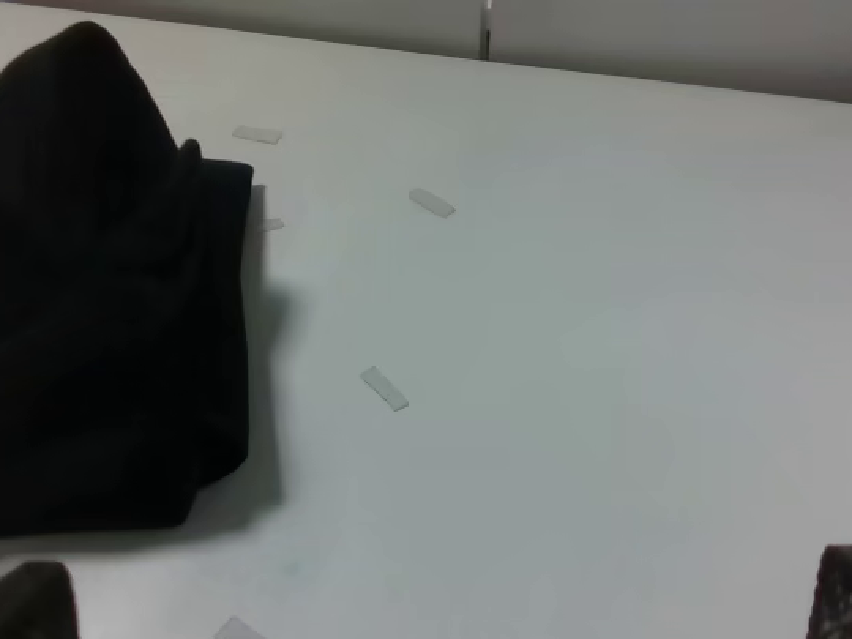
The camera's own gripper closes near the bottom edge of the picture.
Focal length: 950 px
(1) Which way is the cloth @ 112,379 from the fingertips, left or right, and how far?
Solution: Close to 12.4 centimeters to the left.
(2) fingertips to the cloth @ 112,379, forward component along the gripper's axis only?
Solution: About 26.5 centimeters along the axis.
